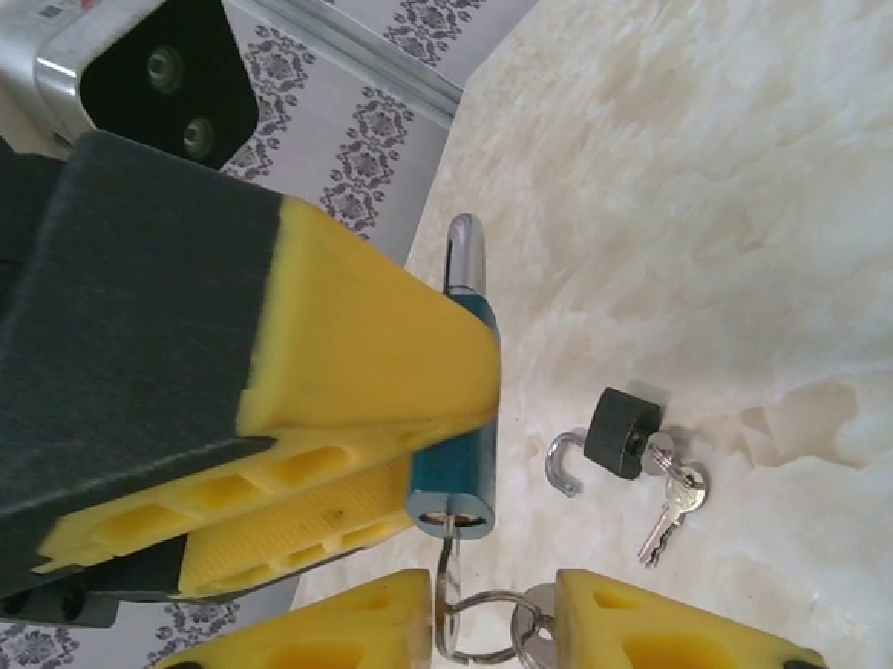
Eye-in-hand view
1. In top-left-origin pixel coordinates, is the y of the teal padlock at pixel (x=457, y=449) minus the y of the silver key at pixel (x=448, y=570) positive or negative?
Negative
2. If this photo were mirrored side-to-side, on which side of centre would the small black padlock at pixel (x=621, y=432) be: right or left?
Left
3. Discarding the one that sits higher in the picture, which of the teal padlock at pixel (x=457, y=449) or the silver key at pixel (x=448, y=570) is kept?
The silver key
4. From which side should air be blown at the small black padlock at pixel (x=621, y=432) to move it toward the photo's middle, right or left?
Right
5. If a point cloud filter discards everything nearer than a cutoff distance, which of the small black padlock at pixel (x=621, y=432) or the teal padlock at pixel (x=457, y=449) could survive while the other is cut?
The small black padlock
